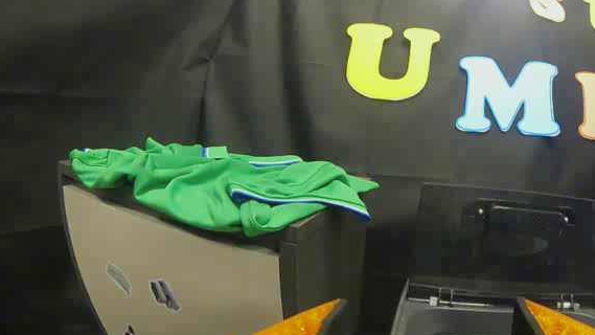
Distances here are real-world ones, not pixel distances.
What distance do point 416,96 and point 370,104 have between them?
0.153m

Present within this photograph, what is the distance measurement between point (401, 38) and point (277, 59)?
42.4 centimetres

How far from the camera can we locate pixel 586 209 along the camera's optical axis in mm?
381

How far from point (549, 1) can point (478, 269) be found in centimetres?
119.9

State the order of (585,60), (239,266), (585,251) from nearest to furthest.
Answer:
(239,266), (585,251), (585,60)

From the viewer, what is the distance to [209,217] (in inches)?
10.42

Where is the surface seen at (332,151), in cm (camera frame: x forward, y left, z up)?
(106.5, -10.9, 5.8)

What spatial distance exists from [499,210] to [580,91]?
2.777 feet

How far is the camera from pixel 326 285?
0.345 metres

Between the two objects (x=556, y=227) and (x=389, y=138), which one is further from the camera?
(x=389, y=138)

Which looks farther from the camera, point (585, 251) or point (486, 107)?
point (486, 107)

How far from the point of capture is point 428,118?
3.276 ft

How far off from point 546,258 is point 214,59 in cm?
114.6

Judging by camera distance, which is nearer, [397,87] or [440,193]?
[440,193]

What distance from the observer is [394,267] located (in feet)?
3.297

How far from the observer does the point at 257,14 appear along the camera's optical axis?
3.528 feet

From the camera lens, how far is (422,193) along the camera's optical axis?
1.677 ft

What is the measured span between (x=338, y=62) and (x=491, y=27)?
56.3 cm

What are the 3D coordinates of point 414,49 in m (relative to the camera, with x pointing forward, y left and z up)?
(1.016, -0.364, 0.456)

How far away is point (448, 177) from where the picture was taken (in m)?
0.963

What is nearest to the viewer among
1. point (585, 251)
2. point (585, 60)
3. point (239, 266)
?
point (239, 266)

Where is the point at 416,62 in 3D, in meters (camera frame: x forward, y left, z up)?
(1.015, -0.372, 0.403)

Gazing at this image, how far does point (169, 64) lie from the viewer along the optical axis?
98.4 cm
